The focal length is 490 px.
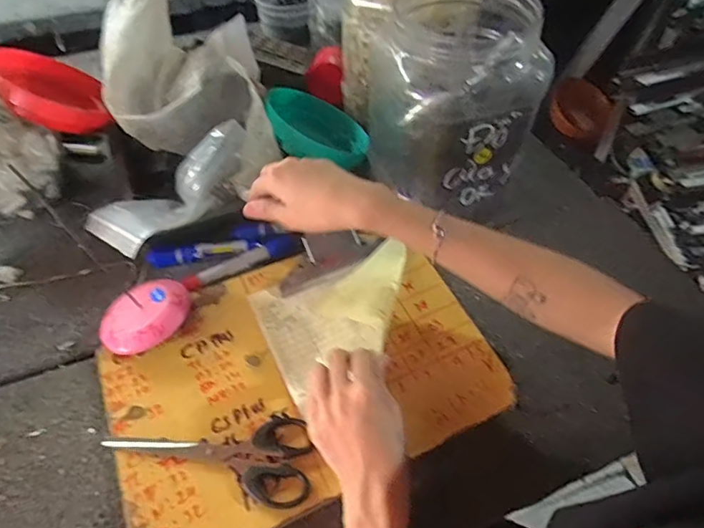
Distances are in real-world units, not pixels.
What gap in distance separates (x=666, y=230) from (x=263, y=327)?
1.481 metres

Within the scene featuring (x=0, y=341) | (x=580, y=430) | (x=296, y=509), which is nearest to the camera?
(x=296, y=509)

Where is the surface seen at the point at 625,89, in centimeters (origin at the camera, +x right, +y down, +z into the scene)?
(87.3, -55.6, 157.3)

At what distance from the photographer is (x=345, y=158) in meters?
0.585

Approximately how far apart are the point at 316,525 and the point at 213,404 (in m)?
0.133

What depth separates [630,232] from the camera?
0.557 metres

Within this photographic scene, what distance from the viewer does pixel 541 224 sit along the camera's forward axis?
23.33 inches

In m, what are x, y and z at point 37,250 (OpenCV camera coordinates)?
(-0.353, -0.016, 0.551)

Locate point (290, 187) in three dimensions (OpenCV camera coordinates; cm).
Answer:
(-5.2, -6.5, 41.7)

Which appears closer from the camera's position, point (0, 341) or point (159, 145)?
point (0, 341)

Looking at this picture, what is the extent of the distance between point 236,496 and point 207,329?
15.8cm

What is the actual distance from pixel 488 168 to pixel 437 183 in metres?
0.053

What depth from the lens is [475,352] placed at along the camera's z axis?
47.3 cm

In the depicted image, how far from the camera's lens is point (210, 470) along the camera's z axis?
1.326 ft

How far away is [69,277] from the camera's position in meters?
0.527

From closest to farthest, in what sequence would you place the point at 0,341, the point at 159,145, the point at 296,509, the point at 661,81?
1. the point at 296,509
2. the point at 0,341
3. the point at 159,145
4. the point at 661,81

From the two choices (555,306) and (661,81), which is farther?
(661,81)

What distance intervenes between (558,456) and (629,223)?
0.290m

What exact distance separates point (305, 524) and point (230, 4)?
48.11 inches

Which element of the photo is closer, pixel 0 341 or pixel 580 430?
pixel 580 430

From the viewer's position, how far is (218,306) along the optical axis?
1.640ft

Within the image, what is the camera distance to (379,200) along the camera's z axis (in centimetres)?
40.6

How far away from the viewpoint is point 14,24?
1.082 metres
